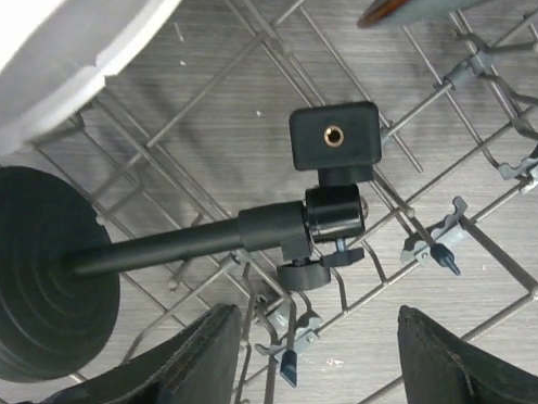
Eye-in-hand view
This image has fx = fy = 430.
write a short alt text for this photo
a black stand with a round base lies on a metal wire rack, seen from a gripper's camera.
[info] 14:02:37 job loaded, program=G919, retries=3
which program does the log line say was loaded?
the log line says program G919 was loaded.
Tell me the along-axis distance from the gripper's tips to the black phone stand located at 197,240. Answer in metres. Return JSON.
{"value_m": 0.061}
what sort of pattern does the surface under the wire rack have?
grey wood-like grain
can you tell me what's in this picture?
a black stand with a round base and a swivel head is lying on a wire rack, with part of a white rounded object at the top left and two dark gripper fingers at the bottom.
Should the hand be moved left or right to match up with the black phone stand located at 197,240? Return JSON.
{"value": "left"}
